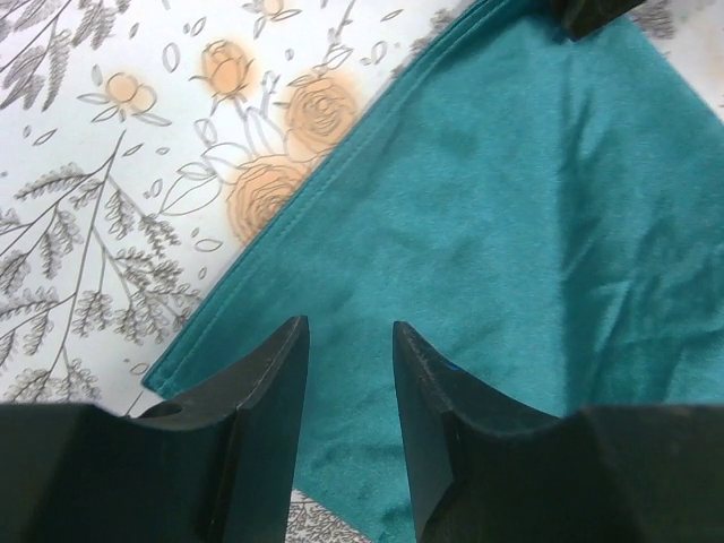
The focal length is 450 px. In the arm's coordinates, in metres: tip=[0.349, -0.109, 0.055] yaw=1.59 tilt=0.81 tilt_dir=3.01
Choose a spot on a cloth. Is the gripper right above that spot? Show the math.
Cloth: pixel (509, 215)
Going straight down, the gripper lands at: (337, 312)
Gap right in the image ≈ 0.073 m
Gap up in the image ≈ 0.041 m
Image right, in the arm's axes = (cos(yaw), sin(yaw)) = (cos(1.59), sin(1.59)) = (-0.019, 1.000)
Image up, in the arm's axes = (-sin(yaw), cos(yaw)) = (-1.000, -0.019)
Move = gap right * image right + gap up * image up = 0.073 * (-0.019, 1.000) + 0.041 * (-1.000, -0.019) = (-0.042, 0.072) m
Target = tip + move = (0.349, -0.109) + (-0.042, 0.072) = (0.307, -0.037) m
Length of the move = sqrt((-0.042)^2 + 0.072^2) = 0.083 m
Lined up (within 0.02 m)? 0.083 >= 0.02, so no
